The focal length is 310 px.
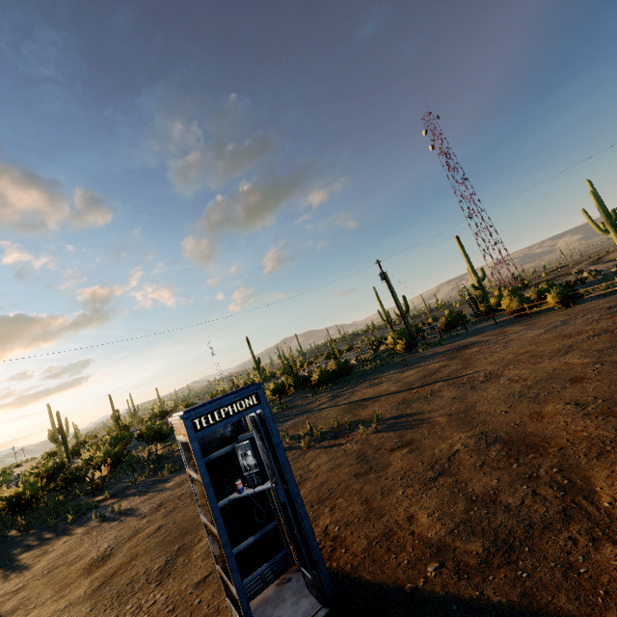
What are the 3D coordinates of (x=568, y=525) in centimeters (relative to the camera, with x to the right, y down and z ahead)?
(293, 245, 348)

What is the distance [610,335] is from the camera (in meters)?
9.59

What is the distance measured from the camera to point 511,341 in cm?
1454

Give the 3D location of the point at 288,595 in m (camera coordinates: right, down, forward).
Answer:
(-0.24, 3.53, 3.80)

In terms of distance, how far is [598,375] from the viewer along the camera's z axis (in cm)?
706

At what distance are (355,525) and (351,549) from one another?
22.3 inches

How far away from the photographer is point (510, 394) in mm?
7922

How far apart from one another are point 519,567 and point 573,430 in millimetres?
3180

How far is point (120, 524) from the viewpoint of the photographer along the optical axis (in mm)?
9305

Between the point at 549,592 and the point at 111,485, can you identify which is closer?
the point at 549,592

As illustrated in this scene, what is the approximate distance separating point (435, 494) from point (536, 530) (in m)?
1.57

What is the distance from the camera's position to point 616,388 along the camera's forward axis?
6172mm

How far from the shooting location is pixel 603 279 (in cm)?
2797

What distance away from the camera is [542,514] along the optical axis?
12.4 ft

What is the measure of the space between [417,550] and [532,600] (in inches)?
52.4

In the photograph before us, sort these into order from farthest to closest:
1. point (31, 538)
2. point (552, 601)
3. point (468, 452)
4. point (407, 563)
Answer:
point (31, 538) > point (468, 452) > point (407, 563) > point (552, 601)

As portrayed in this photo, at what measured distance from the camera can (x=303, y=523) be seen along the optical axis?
3.63 m

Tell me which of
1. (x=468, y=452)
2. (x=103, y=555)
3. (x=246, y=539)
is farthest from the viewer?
(x=103, y=555)

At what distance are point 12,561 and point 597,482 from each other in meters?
15.1

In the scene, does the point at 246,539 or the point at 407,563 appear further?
the point at 246,539

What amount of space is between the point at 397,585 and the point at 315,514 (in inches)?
101

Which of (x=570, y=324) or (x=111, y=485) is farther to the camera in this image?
(x=111, y=485)

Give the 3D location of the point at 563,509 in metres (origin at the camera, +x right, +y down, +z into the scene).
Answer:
(3.08, 2.43, 3.73)
